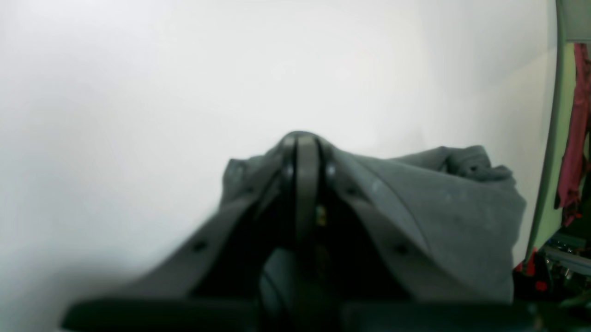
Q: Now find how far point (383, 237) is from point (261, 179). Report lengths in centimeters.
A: 4.7
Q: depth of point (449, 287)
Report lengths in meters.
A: 0.055
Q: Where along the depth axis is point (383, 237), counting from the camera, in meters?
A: 0.069
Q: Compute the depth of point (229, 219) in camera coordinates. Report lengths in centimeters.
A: 7.5
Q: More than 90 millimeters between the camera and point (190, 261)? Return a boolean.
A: false
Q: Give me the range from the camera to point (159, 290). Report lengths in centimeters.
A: 5.3
